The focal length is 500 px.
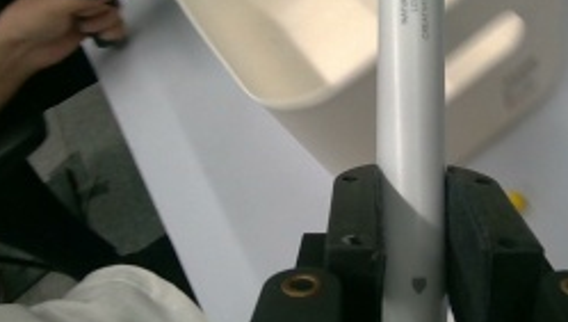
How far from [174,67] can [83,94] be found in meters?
1.457

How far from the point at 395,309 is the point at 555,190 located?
24.5 centimetres

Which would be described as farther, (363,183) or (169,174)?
(169,174)

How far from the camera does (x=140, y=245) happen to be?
4.588 feet

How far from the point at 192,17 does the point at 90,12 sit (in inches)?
11.39

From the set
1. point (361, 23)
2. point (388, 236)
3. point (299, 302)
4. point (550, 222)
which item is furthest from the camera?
point (361, 23)

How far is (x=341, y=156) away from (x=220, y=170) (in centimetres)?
18.6

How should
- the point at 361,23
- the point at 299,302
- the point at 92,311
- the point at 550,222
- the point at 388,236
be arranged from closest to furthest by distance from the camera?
the point at 299,302 < the point at 388,236 < the point at 550,222 < the point at 361,23 < the point at 92,311

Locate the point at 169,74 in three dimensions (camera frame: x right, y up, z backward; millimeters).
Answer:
(-111, 86, -519)

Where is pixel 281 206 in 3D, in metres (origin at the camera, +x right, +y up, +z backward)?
(0.000, -0.035, -0.380)

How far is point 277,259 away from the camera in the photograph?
36.2cm

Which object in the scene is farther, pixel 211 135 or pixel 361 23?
pixel 211 135

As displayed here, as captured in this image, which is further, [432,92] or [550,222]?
[550,222]

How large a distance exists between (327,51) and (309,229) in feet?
0.519

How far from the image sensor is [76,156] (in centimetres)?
171.2

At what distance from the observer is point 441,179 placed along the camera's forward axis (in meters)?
0.100

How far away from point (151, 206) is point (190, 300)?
969mm

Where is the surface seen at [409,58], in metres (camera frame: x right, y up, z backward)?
(0.028, 0.023, -0.107)

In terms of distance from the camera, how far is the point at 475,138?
30.0 cm

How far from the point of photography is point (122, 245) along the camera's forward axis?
4.688 ft

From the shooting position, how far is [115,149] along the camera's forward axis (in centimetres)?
163.7

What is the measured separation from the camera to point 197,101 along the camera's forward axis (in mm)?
481

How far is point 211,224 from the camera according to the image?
1.328 ft
